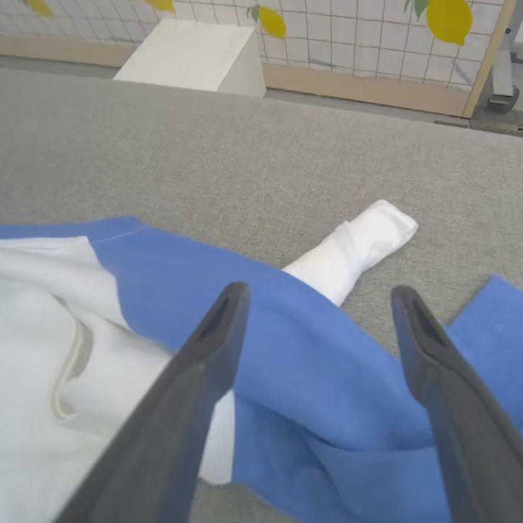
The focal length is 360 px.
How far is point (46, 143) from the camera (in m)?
0.272
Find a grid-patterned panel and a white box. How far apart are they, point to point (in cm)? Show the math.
Grid-patterned panel: at (351, 29), depth ≈ 64.8 cm
White box: at (191, 57), depth ≈ 66.9 cm
Gap across the image ≈ 30.4 cm
Depth gap = 66.9 − 64.8 = 2.1 cm
Straight-line distance = √(gap across the image² + depth gap²) = √(30.4² + 2.1²) = 30.5 cm
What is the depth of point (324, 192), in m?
0.233
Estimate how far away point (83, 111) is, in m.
0.290
